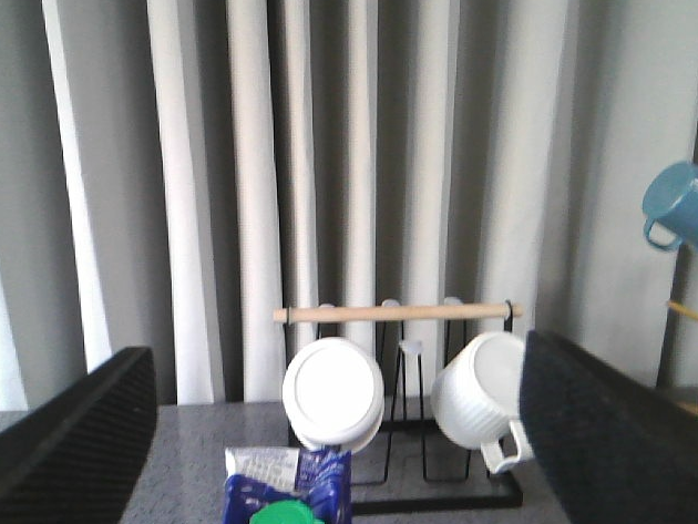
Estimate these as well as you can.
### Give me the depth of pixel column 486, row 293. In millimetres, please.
Roughly 688 mm.

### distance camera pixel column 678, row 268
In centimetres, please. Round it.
Maybe 69 cm.

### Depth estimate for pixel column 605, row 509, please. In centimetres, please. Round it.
I'd estimate 8 cm.

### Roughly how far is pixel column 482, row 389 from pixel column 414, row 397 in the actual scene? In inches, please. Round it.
I'd say 9 in.

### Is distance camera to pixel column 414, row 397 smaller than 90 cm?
Yes.

